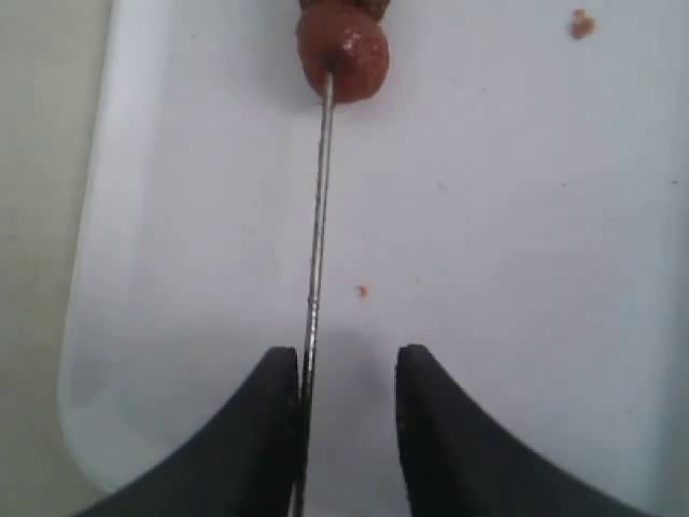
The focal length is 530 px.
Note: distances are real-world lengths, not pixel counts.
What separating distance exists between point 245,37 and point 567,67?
94 mm

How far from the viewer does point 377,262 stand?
0.143 m

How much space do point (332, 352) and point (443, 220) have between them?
48mm

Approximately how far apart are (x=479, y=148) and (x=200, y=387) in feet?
0.357

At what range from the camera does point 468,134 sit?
0.135 meters

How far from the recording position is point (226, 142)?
0.166 metres

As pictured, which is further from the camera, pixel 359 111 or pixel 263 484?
pixel 359 111

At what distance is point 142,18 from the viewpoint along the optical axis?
7.22 inches

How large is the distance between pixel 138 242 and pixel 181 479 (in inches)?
4.86

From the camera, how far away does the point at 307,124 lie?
15.5cm

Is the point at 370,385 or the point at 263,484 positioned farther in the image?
the point at 370,385

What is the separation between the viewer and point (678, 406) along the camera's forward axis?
0.109 meters

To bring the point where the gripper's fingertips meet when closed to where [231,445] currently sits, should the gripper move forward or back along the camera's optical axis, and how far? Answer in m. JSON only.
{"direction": "back", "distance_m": 0.042}

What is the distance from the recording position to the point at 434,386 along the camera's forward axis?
0.314ft

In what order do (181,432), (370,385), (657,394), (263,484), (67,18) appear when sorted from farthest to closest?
(67,18) > (181,432) > (370,385) > (657,394) > (263,484)

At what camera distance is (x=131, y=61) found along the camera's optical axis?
184mm

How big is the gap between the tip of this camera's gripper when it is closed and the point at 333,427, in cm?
3.2

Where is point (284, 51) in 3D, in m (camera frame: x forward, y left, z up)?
(0.159, 0.017, 0.056)

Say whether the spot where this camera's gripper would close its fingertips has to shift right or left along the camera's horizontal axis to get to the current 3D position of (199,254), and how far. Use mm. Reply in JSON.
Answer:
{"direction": "left", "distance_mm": 47}

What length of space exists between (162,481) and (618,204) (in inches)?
4.19

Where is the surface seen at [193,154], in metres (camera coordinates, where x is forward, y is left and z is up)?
(0.172, 0.048, 0.027)

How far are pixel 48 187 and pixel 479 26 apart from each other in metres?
0.161

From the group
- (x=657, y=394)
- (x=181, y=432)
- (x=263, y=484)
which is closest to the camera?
(x=263, y=484)

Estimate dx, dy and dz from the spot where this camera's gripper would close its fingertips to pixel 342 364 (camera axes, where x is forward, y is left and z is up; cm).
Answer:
(2.5, 0.2, -0.1)

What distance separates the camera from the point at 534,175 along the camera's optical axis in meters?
0.128

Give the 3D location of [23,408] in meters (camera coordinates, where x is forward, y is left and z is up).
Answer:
(0.197, 0.118, -0.063)

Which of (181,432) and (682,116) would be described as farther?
(181,432)
